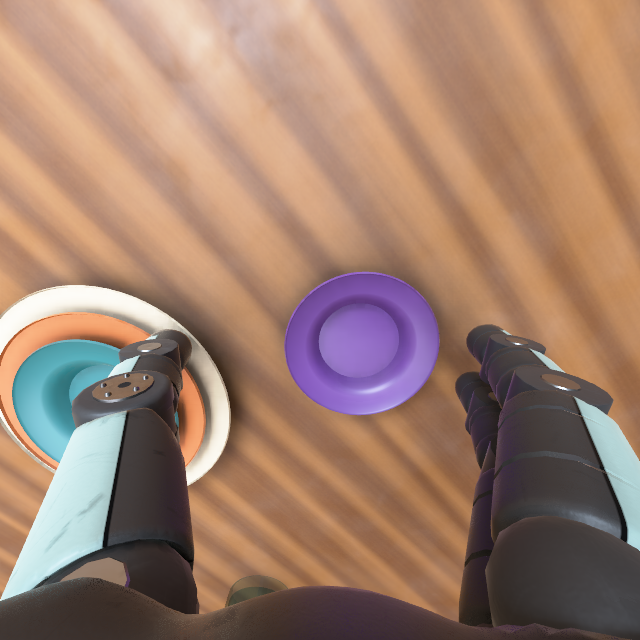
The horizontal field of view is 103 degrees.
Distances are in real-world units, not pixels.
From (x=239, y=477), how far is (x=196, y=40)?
298 millimetres

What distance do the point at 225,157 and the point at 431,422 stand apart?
234mm

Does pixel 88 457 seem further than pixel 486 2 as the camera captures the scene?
No

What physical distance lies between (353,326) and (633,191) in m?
0.184

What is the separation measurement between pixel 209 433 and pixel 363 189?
0.199m

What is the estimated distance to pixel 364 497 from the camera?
226 mm

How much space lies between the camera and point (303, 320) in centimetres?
16.1

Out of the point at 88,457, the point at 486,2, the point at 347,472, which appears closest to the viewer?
the point at 88,457

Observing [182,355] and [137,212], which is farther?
[137,212]

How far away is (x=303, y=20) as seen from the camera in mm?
131

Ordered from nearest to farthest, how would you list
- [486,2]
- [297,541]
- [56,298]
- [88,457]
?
[88,457] < [486,2] < [56,298] < [297,541]

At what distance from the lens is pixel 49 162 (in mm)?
152

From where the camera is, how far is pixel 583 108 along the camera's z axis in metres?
0.140

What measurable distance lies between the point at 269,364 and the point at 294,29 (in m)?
0.194

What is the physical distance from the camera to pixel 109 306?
0.161 metres

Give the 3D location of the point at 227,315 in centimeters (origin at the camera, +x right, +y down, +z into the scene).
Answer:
(-6.5, -0.3, 17.9)

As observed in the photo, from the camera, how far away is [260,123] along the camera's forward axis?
145mm

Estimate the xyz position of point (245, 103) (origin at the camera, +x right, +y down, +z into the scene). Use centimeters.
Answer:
(-4.2, -12.1, 14.2)

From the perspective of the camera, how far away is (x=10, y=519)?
0.243 m

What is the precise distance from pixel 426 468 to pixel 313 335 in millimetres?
156

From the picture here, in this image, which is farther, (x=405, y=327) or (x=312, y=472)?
(x=312, y=472)

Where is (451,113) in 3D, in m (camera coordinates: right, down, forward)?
(0.073, -0.115, 0.142)

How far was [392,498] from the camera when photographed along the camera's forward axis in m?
0.226
